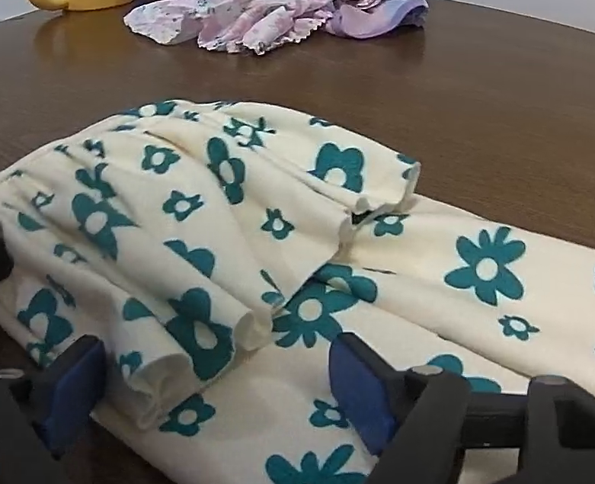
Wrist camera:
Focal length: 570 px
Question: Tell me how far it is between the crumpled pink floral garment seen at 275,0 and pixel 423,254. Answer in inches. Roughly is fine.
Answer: 14

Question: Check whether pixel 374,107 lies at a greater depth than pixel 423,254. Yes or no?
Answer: Yes

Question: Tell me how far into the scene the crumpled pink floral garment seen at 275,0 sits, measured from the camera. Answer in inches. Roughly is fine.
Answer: 19

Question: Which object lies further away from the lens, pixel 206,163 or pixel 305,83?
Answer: pixel 305,83

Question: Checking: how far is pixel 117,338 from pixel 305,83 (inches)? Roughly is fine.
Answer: 11

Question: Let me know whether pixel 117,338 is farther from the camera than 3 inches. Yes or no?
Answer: Yes

